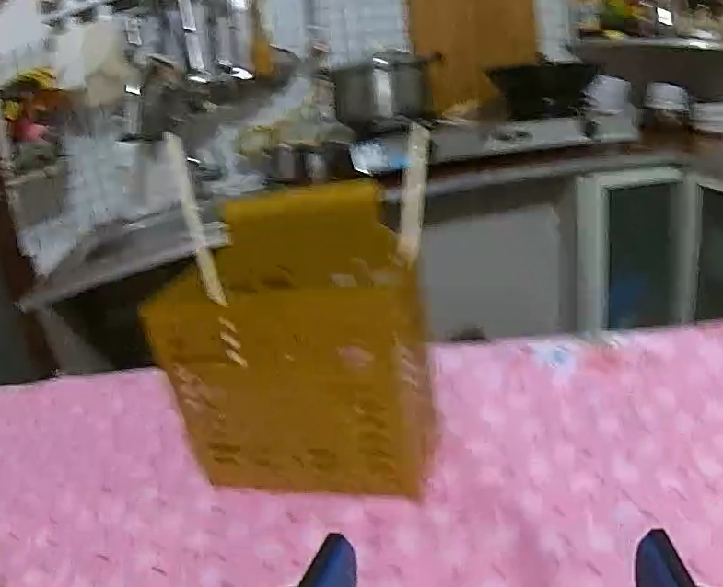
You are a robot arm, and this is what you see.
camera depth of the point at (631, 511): 10.2 inches
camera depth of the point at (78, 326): 43.3 inches
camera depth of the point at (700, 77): 65.0 inches
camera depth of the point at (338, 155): 52.6 inches
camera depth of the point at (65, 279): 40.5 inches
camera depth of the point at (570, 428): 13.4 inches
